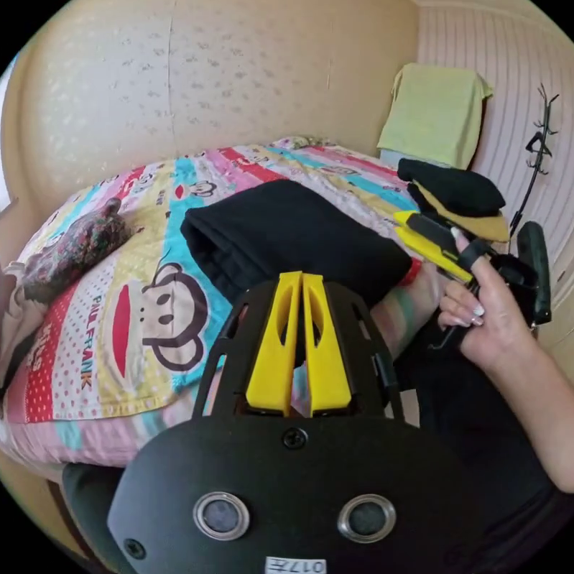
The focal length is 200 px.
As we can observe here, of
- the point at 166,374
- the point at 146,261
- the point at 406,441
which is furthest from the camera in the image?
the point at 146,261

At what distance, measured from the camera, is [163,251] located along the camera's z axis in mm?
394

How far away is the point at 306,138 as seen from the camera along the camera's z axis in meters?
1.42

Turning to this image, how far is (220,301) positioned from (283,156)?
122.9cm

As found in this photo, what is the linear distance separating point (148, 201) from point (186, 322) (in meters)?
0.64

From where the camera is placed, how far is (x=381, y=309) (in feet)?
0.96

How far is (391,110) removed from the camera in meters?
1.58

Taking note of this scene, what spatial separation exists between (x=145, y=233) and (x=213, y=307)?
1.203 feet

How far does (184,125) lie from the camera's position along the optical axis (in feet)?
3.84

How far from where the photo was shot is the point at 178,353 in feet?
0.76

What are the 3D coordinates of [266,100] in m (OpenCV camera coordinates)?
(-0.212, -1.553, 1.264)

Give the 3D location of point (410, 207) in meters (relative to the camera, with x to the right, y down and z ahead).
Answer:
(0.435, -0.281, 0.600)

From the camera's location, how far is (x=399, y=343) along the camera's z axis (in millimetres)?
293

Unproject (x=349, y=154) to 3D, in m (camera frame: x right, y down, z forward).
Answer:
(0.450, -0.992, 1.267)

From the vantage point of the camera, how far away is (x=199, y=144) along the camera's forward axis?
1.32 metres

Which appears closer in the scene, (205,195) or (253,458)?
(253,458)

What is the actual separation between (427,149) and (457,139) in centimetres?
35.5

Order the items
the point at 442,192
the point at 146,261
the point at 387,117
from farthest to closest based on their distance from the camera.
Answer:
the point at 387,117 > the point at 442,192 > the point at 146,261

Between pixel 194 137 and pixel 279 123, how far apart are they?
738mm

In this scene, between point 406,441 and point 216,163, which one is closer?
point 406,441

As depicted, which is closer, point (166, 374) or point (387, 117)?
point (166, 374)

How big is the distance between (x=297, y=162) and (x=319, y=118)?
1057 mm

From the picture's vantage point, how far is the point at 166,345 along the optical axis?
238 millimetres
